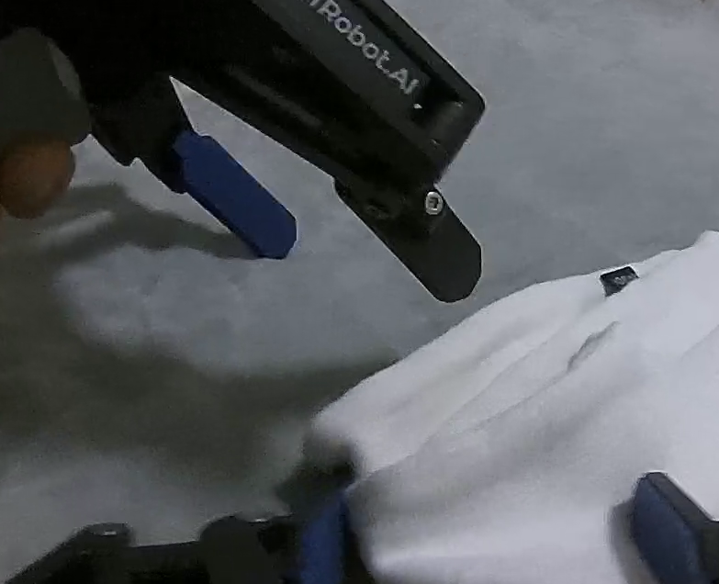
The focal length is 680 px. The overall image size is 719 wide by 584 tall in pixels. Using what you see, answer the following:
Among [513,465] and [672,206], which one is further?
[672,206]

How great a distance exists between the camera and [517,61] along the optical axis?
0.520m

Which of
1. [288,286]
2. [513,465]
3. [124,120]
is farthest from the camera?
[288,286]

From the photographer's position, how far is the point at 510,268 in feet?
0.905

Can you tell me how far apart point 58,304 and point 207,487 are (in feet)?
0.273

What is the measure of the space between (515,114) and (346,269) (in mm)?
225

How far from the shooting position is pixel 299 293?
23.4 cm

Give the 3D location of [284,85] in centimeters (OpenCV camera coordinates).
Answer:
(-1.5, -3.8, 12.3)

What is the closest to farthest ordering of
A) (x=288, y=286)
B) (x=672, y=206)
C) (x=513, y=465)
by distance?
1. (x=513, y=465)
2. (x=288, y=286)
3. (x=672, y=206)

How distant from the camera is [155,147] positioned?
0.205 m

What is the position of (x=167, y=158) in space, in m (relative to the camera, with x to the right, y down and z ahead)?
(-0.062, -0.042, 0.210)

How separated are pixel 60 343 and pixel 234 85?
108 millimetres

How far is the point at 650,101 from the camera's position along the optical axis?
21.28 inches

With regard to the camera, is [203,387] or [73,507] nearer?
[73,507]

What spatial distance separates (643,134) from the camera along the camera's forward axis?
0.459m

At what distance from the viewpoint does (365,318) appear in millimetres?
232

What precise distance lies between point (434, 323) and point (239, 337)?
2.71 inches

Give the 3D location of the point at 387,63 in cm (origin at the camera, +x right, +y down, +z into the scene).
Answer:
(0.4, -4.2, 12.2)

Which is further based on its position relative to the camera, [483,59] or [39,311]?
[483,59]

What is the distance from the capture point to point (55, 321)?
0.650ft

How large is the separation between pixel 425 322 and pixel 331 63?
0.134 meters

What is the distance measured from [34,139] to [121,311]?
81mm

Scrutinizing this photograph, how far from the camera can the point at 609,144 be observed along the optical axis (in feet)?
1.384
